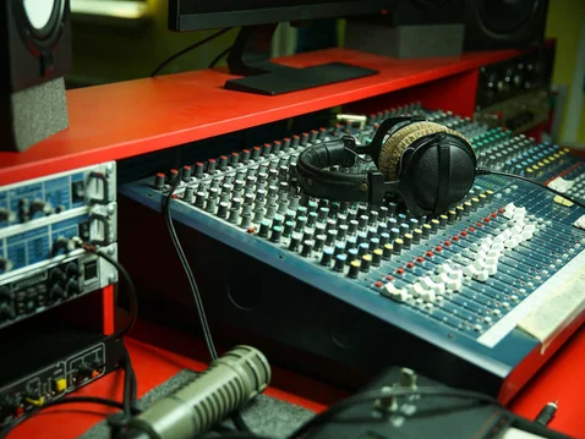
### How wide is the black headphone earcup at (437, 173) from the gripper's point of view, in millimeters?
91

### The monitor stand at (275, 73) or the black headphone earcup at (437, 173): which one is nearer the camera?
black headphone earcup

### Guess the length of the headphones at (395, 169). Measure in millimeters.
223

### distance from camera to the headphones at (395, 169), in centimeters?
151.6

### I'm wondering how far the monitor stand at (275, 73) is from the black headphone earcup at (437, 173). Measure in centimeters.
39.5

